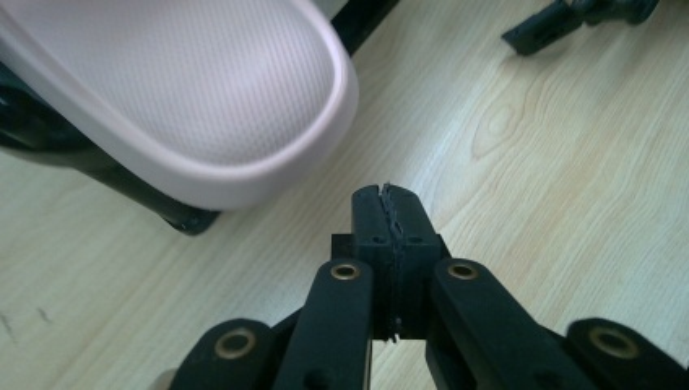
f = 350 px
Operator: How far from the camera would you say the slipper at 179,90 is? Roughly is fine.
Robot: 142 mm
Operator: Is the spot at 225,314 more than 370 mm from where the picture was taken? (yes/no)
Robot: no
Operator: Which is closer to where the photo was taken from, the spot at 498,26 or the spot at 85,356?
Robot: the spot at 85,356
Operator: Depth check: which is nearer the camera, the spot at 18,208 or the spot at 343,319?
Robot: the spot at 343,319
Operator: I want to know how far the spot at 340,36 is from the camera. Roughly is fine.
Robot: 261 mm
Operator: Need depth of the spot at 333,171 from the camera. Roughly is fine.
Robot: 230 mm
